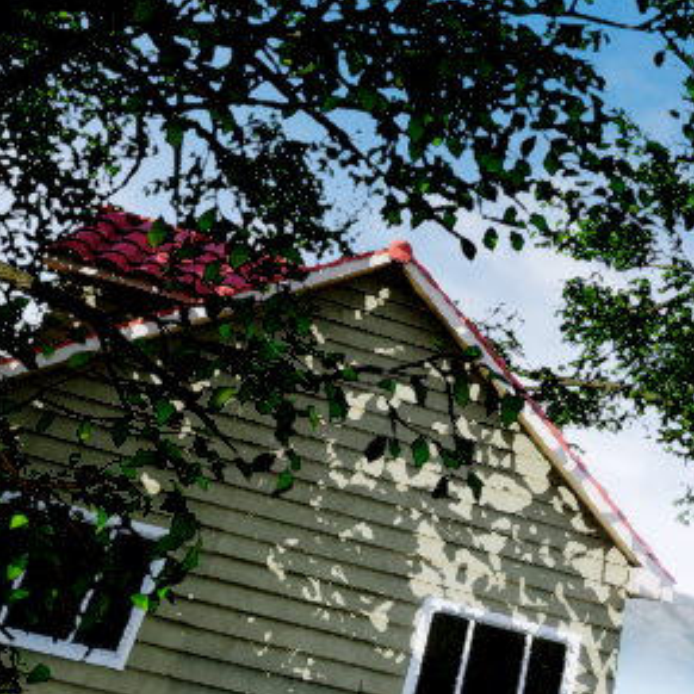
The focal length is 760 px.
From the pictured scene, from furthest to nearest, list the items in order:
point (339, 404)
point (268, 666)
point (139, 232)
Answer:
1. point (139, 232)
2. point (268, 666)
3. point (339, 404)

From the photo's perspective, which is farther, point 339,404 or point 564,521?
point 564,521

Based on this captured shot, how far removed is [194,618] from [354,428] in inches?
105

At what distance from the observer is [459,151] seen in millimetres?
3806

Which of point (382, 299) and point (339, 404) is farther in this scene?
point (382, 299)

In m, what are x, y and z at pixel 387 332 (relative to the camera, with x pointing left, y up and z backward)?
(-0.60, 0.24, -10.40)

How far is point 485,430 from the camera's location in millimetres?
10199

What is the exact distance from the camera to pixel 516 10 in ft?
8.92

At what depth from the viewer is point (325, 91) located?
3234 millimetres

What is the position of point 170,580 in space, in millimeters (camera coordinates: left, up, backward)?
(579, -785, -3013)

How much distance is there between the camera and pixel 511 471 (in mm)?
10089

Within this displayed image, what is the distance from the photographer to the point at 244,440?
32.7ft

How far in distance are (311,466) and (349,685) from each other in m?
2.42

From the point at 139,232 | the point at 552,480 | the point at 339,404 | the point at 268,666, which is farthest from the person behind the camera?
the point at 139,232

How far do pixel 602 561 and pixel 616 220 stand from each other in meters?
7.23

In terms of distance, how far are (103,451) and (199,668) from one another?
8.59ft

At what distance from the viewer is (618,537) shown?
9.78 meters

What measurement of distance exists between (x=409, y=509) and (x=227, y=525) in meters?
2.13

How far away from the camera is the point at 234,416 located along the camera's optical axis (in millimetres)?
10030

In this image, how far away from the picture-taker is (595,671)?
31.6 feet

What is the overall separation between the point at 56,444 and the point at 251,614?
2963mm

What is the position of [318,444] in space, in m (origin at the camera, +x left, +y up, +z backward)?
(0.27, -1.14, -10.02)

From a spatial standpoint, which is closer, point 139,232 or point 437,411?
point 437,411
